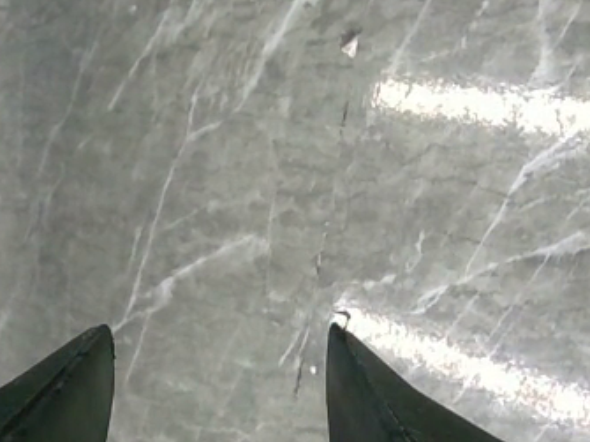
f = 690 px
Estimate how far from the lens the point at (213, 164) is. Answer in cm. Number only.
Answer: 39.6
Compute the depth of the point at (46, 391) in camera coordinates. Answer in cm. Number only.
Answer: 10.1
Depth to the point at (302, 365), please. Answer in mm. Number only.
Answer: 356
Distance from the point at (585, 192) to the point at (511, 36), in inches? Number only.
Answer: 2.7
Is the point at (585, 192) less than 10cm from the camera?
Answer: No.
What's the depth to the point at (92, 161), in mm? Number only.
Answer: 476
